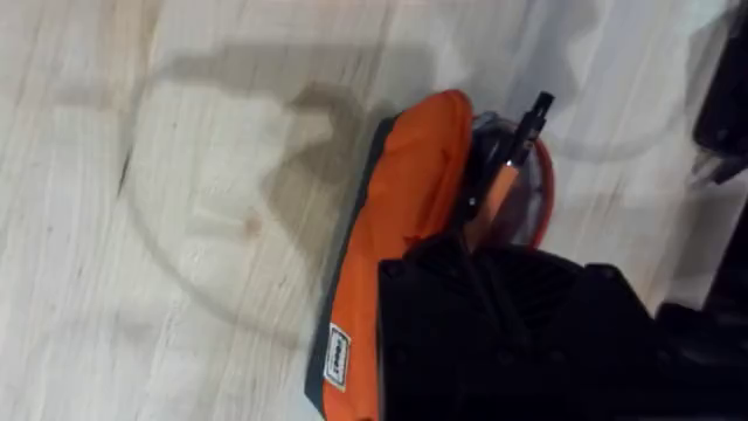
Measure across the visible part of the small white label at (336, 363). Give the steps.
Real size ≈ 3.6 cm
Endpoints: (334, 384), (341, 329)
Size in the image = √((341 − 334)² + (384 − 329)²) = 55 px
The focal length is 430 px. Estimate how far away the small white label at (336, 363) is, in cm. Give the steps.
Distance from the camera = focal length × real size ÷ size in the image = 430 × 3.6 ÷ 55 = 28.1 cm
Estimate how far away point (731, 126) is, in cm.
31.4
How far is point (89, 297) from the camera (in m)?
0.279
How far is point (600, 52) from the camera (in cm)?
30.6
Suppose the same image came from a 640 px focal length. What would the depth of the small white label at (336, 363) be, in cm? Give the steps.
Distance from the camera = focal length × real size ÷ size in the image = 640 × 3.6 ÷ 55 = 41.9 cm
